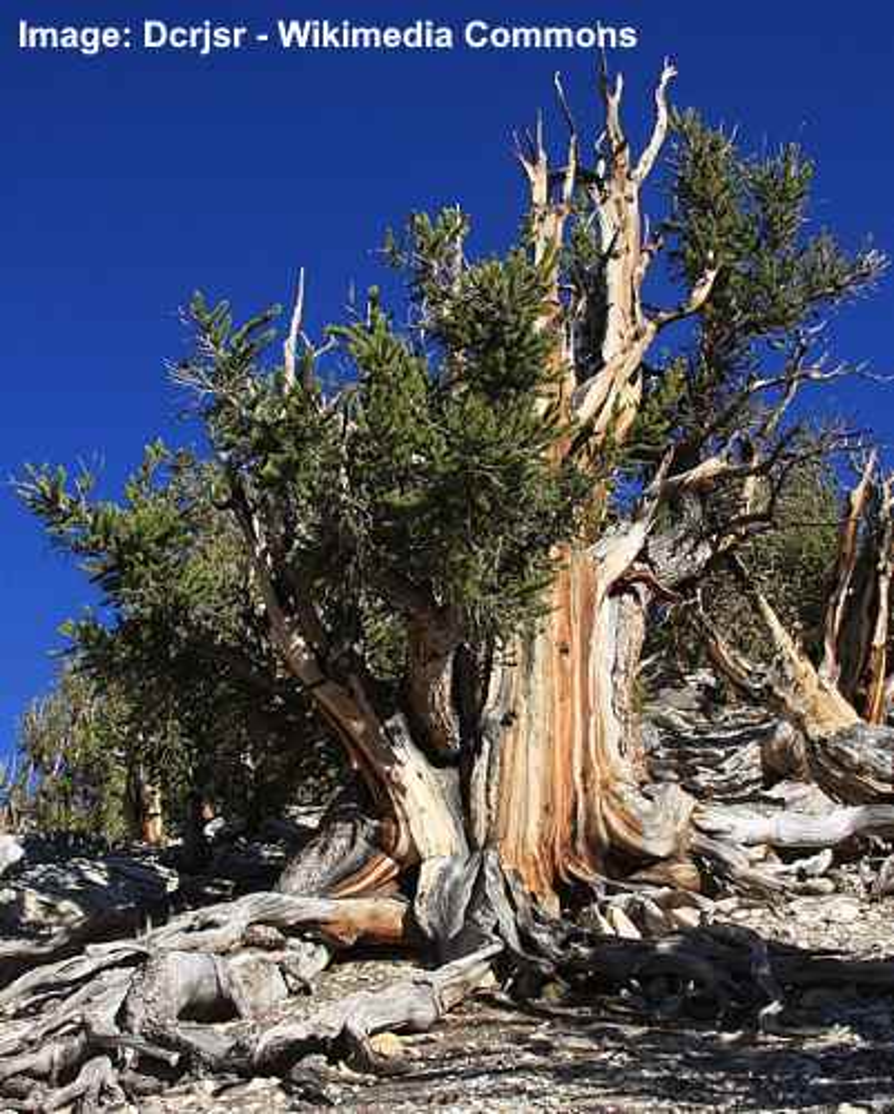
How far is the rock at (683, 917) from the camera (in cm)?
710.9
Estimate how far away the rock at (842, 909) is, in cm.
733.6
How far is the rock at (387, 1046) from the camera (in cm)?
559.8
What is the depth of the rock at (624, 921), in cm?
686.7
